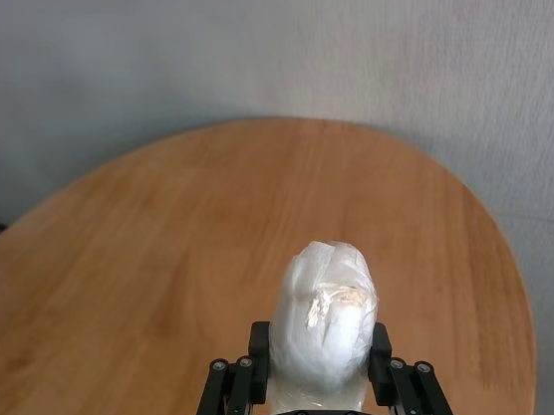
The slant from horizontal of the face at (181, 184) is 0°.
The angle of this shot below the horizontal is 40°.
